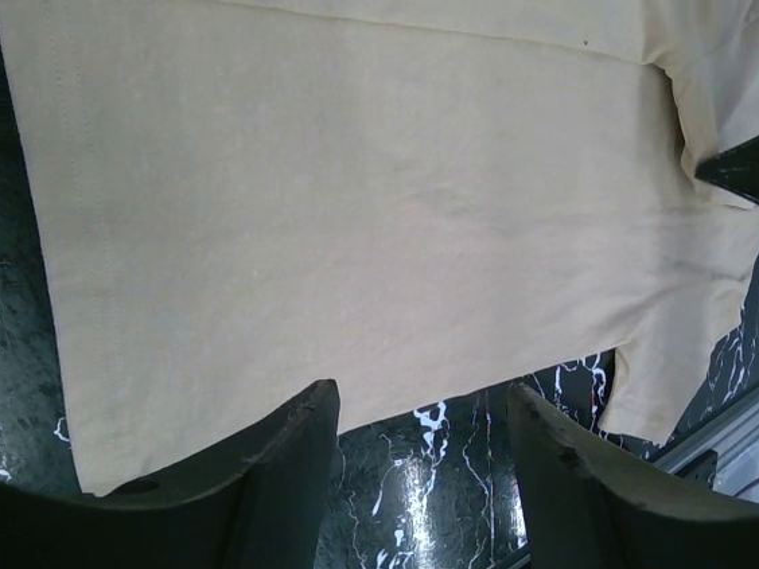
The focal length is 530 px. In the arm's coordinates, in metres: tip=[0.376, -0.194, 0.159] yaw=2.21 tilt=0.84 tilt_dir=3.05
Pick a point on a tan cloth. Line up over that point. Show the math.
Tan cloth: pixel (416, 202)
Spot straight below the gripper: (249, 300)
Offset right in the picture ~ 0.099 m
Offset up in the picture ~ 0.046 m
Picture right, in the arm's axes = (cos(yaw), sin(yaw)) = (cos(2.21), sin(2.21)) = (-0.597, 0.803)
Picture up, in the arm's axes = (-sin(yaw), cos(yaw)) = (-0.803, -0.597)
Move = offset right * picture right + offset up * picture up = 0.099 * (-0.597, 0.803) + 0.046 * (-0.803, -0.597) = (-0.096, 0.052) m
Goal = tip + move = (0.376, -0.194) + (-0.096, 0.052) = (0.280, -0.142) m
Length of the move = sqrt((-0.096)**2 + 0.052**2) = 0.109 m
Already lined up (within 0.02 m)? 0.109 >= 0.02, so no
